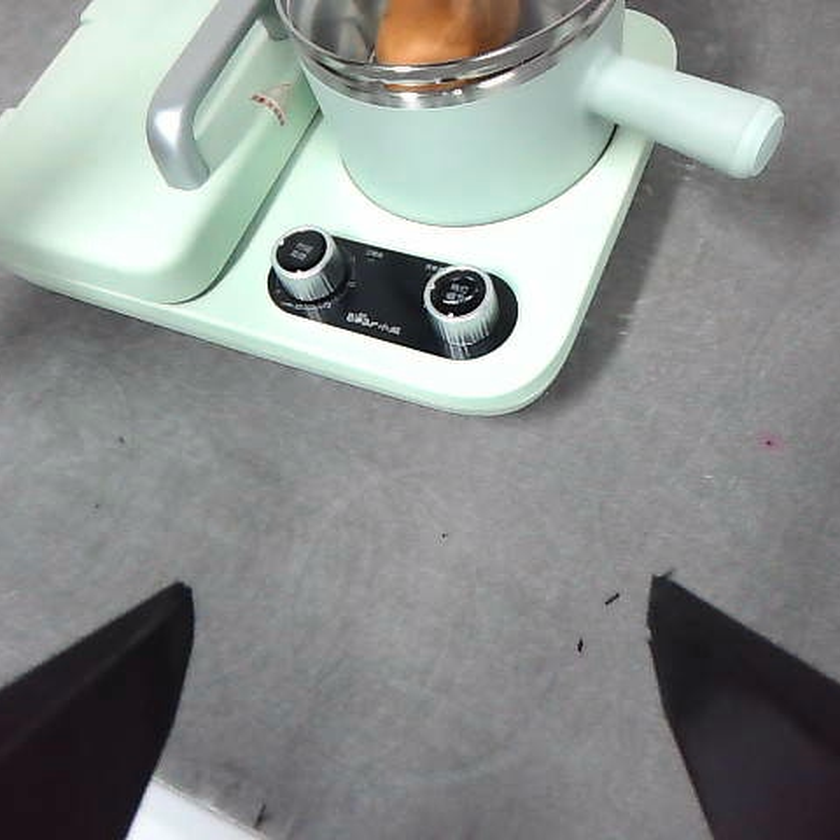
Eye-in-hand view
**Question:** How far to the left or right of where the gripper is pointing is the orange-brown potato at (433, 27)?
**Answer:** 6 millimeters right

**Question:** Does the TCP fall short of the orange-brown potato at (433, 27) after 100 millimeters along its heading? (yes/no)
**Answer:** Yes

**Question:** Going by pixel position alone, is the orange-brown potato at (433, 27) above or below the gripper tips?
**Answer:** Above

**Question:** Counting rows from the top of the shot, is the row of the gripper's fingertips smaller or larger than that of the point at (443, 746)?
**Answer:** Smaller

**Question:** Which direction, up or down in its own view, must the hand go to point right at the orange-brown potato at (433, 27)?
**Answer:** Up

